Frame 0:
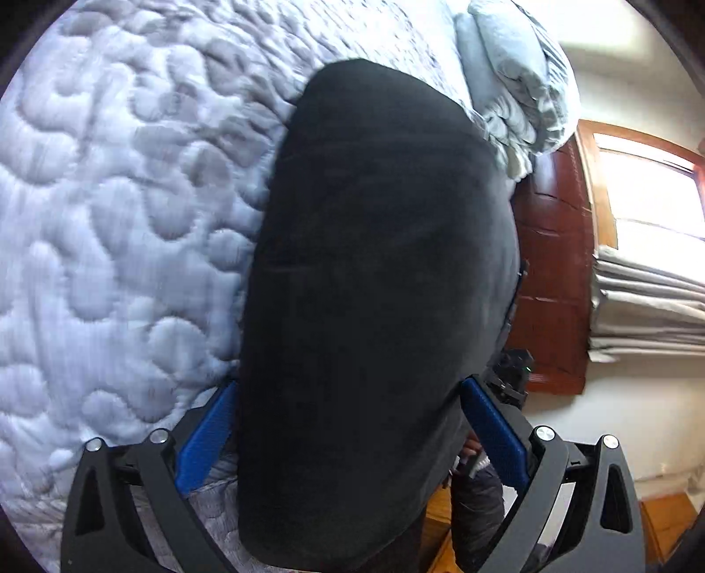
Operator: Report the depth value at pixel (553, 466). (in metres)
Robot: 0.050 m
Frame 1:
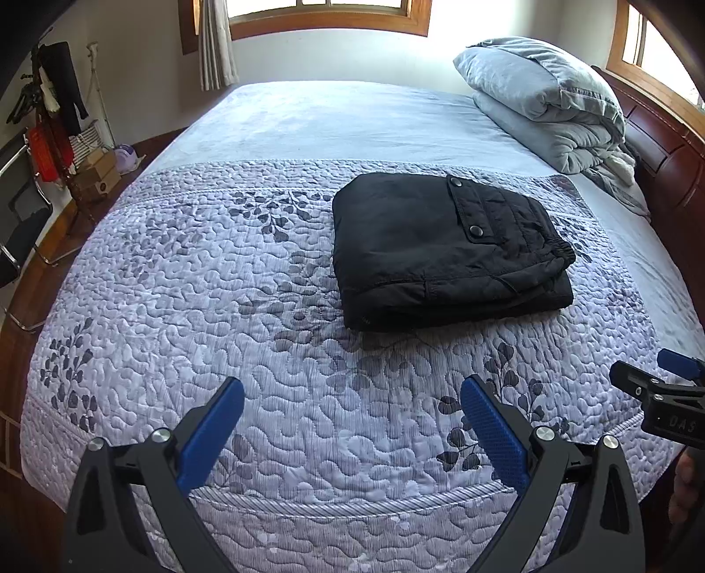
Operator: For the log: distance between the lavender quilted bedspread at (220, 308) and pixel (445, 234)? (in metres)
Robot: 0.297 m
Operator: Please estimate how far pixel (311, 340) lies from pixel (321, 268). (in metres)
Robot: 0.111 m
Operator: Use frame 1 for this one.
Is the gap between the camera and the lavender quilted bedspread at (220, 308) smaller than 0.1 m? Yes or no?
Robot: no
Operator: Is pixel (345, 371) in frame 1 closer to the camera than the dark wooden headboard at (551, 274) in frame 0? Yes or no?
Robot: yes
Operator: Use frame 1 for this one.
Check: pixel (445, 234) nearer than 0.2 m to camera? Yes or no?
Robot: no
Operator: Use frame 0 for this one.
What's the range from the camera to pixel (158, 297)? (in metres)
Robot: 0.073 m
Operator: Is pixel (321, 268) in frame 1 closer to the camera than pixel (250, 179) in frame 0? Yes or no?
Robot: no
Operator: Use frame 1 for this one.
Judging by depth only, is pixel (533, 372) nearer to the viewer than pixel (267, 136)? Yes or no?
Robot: yes
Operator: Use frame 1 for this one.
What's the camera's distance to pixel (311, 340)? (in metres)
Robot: 0.297 m
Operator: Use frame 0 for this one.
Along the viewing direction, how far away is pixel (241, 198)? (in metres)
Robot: 0.099 m
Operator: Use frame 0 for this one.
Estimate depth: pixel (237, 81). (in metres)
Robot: 0.083 m
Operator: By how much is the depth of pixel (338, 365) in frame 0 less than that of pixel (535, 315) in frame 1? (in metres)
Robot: 0.240 m
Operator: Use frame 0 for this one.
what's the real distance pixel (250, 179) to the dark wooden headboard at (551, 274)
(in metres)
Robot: 1.519 m
